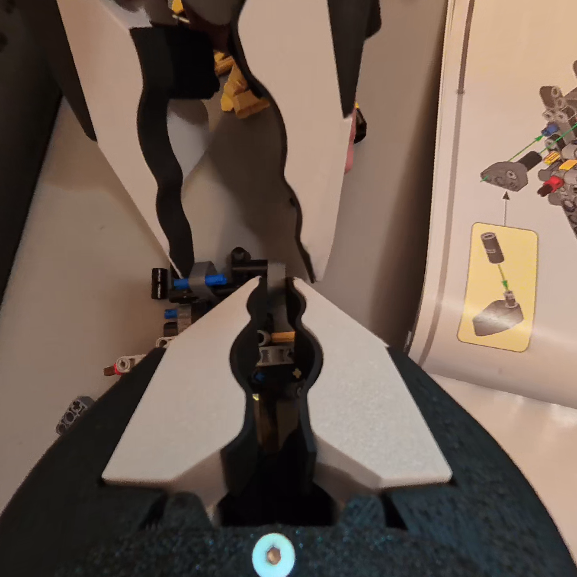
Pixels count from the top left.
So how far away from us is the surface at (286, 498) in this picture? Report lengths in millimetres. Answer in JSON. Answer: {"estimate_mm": 157}
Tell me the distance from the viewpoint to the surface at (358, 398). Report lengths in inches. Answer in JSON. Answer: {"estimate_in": 3.1}
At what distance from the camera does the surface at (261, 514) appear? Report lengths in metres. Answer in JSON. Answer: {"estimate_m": 0.156}
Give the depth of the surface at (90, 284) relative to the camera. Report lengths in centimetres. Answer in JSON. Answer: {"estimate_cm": 19.7}
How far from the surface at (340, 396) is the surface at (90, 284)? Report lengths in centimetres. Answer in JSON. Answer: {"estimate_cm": 17.4}
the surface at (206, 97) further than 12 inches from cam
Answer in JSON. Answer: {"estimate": false}
